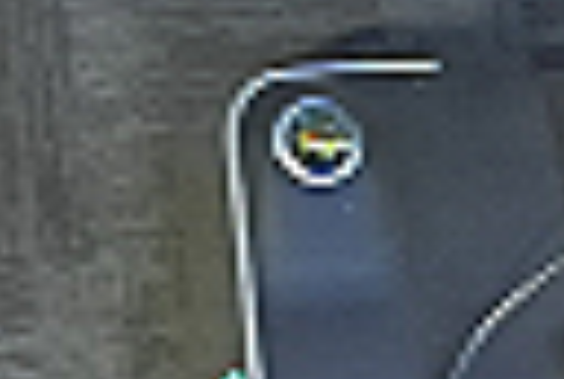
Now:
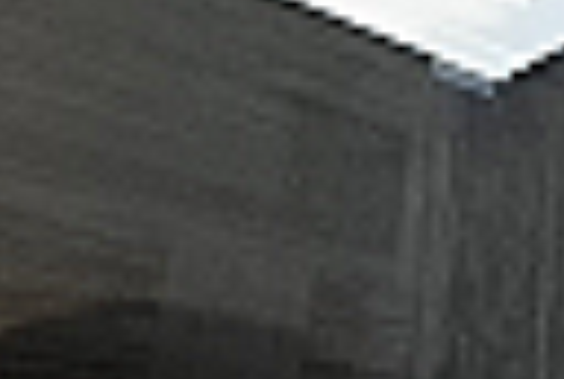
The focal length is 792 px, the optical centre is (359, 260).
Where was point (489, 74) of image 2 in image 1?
out of view
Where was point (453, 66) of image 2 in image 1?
out of view
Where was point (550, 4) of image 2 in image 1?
out of view
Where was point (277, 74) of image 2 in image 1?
out of view
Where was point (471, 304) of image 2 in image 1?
out of view
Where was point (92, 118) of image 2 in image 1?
out of view
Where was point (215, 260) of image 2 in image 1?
out of view
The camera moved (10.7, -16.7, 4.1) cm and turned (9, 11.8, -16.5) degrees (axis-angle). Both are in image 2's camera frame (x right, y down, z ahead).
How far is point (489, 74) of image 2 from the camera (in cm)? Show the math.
Same point in image 1: out of view, so can't triangulate
Depth by eye ≈ 107.6 cm
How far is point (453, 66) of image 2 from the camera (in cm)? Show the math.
Same point in image 1: out of view, so can't triangulate
Depth by eye ≈ 104.9 cm
